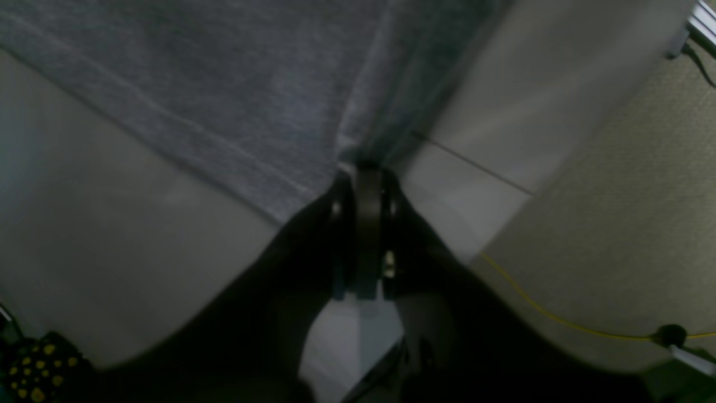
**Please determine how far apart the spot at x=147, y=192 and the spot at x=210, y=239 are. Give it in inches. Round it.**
About 2 in.

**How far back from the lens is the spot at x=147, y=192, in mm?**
That's 182 mm.

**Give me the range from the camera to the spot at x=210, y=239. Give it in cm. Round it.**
It's about 18 cm away.

